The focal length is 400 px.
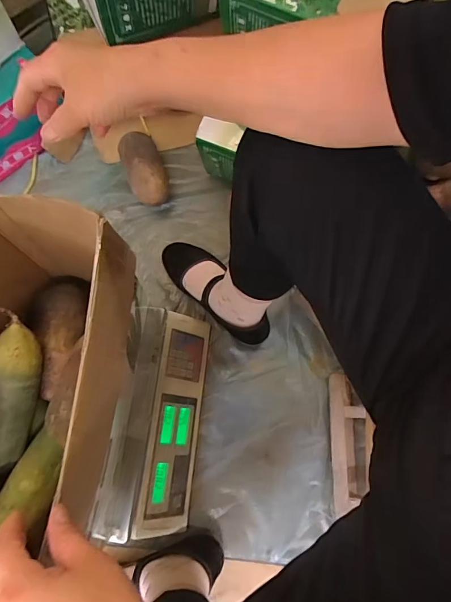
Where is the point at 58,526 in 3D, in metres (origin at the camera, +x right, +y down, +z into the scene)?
(-0.117, 0.158, 0.277)

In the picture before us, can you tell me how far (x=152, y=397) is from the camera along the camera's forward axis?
1.953 ft

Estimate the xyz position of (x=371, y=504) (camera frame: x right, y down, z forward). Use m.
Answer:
(0.125, 0.173, 0.336)

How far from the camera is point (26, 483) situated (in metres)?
0.430

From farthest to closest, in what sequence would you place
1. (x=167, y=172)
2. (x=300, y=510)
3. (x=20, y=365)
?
1. (x=167, y=172)
2. (x=300, y=510)
3. (x=20, y=365)

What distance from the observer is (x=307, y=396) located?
26.87 inches

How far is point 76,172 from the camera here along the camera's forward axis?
0.814 meters

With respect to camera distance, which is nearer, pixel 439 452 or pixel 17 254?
pixel 439 452

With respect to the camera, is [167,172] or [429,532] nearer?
[429,532]

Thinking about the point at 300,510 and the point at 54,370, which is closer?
the point at 54,370

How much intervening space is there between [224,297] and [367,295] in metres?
0.278

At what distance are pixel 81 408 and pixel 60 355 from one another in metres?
0.172

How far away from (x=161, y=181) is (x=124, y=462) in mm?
472

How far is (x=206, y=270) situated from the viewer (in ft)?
2.270

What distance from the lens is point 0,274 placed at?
45.5 centimetres

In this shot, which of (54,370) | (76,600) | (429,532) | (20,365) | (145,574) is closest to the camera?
(76,600)

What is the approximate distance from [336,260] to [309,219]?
45mm

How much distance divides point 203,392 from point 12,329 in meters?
0.340

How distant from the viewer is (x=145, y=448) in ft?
1.894

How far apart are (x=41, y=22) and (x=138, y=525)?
1.047 metres

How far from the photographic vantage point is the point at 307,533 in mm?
634

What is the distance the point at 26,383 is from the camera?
0.434 metres

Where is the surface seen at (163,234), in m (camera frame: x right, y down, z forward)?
(-0.121, -0.128, 0.768)
